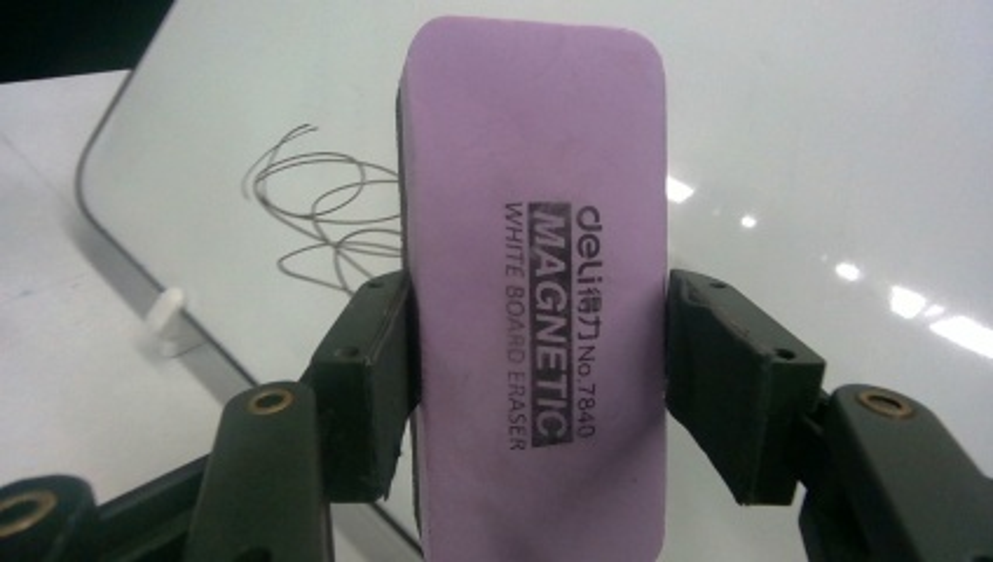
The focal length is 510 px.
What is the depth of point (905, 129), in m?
0.145
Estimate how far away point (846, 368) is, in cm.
14.0
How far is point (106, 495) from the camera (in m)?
0.191
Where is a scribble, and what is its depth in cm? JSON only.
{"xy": [336, 216], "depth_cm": 20.8}
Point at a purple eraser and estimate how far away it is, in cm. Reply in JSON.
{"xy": [532, 99], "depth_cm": 8.5}
